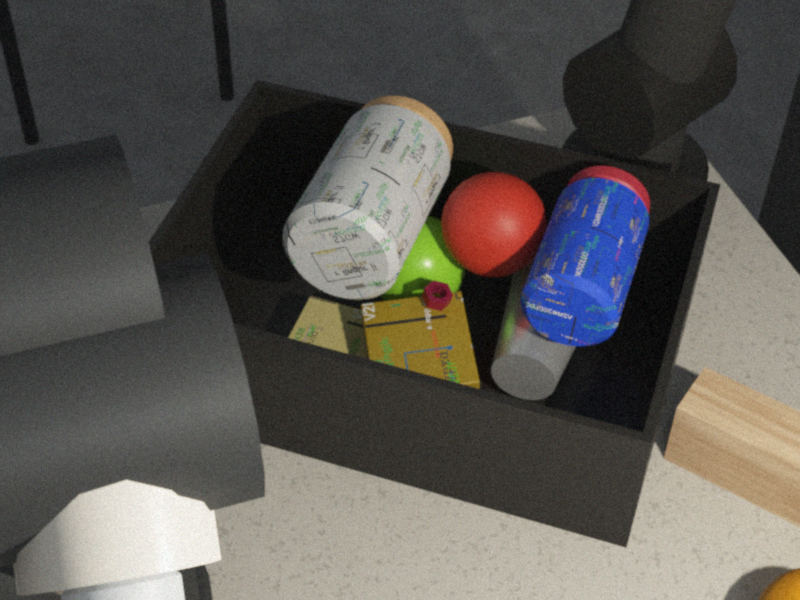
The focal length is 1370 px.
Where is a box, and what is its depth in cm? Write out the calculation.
Pixel: (421, 338)
Opposite edges: (367, 352), (470, 339)
Size in the image = √((470 − 367)² + (352 − 339)²) = 104 px
Actual size ≈ 7.7 cm
Distance = focal length × actual size / size in the image = 1370 × 7.7 / 104 = 101.4 cm
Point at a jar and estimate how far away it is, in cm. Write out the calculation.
Pixel: (587, 257)
Opposite edges: (542, 240), (633, 271)
Size in the image = √((633 − 542)² + (271 − 240)²) = 96 px
Actual size ≈ 6.8 cm
Distance = focal length × actual size / size in the image = 1370 × 6.8 / 96 = 97.0 cm
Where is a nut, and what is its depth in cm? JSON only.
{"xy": [440, 290], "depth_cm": 103.2}
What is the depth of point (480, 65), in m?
2.758
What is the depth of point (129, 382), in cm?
52.7
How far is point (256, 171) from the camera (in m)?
1.154
